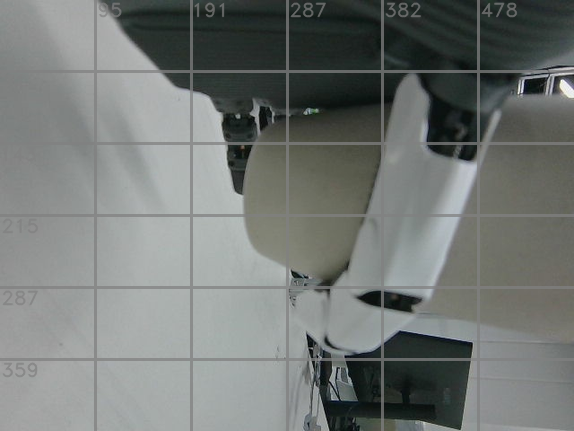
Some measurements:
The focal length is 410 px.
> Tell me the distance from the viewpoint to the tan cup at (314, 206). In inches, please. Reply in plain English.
From the viewpoint of this photo, the tan cup at (314, 206) is 4.0 in away.
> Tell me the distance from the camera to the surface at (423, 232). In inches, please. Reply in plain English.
The range from the camera to the surface at (423, 232) is 3.2 in.
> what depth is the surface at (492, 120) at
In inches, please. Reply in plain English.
The surface at (492, 120) sits 2.9 in from the camera.
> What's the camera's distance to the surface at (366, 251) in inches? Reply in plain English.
The surface at (366, 251) has a depth from the camera of 3.5 in.
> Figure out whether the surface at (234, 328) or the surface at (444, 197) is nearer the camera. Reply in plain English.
Weighing the surface at (444, 197) against the surface at (234, 328) for camera distance, the nearer is the surface at (444, 197).
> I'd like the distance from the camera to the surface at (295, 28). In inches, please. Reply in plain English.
In this image, the depth of the surface at (295, 28) is roughly 2.9 in.
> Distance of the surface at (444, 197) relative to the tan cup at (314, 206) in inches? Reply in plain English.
Measured point to point, the tan cup at (314, 206) and the surface at (444, 197) are 1.3 in apart.
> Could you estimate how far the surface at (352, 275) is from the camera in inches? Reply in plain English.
The range from the camera to the surface at (352, 275) is 3.7 in.
